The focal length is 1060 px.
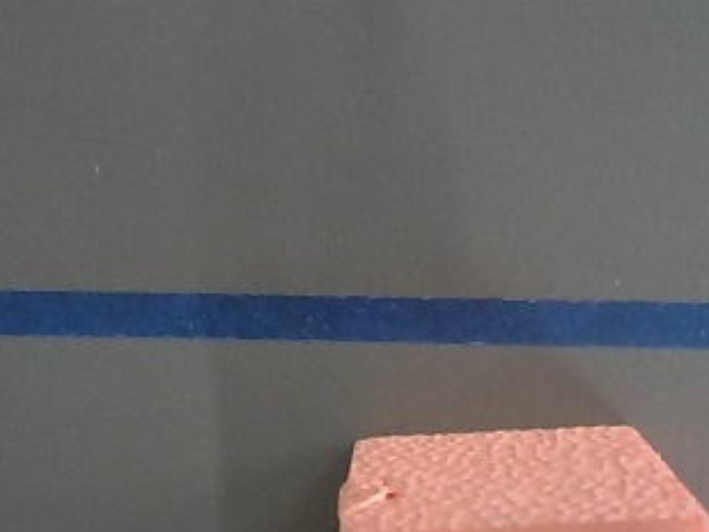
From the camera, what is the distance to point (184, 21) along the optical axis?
0.731 ft

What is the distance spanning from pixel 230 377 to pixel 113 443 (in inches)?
1.15

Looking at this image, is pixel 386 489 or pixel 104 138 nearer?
pixel 386 489

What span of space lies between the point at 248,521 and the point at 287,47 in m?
0.101

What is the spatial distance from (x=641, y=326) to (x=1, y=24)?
148 mm

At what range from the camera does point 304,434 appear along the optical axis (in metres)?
0.228

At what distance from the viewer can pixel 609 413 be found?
224 millimetres

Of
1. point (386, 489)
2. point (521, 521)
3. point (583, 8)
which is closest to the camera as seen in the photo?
point (521, 521)

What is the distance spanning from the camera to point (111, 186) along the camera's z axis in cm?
22.7

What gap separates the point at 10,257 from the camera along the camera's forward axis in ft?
0.751

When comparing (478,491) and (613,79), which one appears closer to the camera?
(478,491)

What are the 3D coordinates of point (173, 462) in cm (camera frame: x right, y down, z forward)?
(-3.9, 4.2, 23.0)

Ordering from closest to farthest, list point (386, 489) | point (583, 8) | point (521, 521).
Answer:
point (521, 521) → point (386, 489) → point (583, 8)

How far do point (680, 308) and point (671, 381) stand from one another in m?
0.016

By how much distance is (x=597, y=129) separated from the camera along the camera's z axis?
8.65 inches

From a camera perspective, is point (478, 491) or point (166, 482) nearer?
point (478, 491)

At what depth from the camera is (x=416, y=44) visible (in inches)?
8.68

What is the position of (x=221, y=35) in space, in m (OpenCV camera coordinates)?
(-0.028, -0.048, 0.223)

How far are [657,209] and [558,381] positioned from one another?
42 millimetres

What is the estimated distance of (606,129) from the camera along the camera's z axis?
0.220 metres

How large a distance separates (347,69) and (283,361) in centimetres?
6.3

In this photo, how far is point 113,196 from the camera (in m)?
0.227

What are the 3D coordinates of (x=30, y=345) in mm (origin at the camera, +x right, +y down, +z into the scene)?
(-69, 17, 230)
